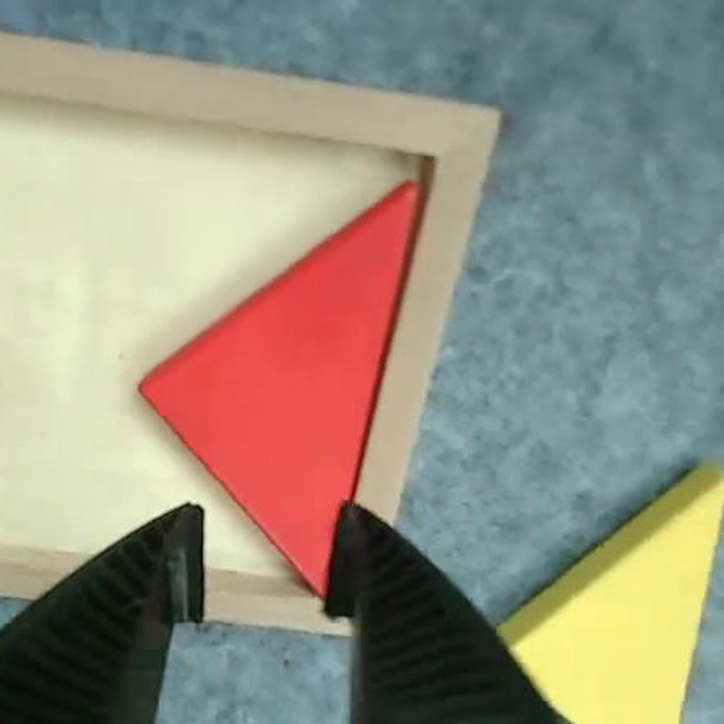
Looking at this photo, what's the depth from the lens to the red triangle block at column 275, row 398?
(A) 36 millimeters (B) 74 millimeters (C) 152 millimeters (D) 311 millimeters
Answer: C
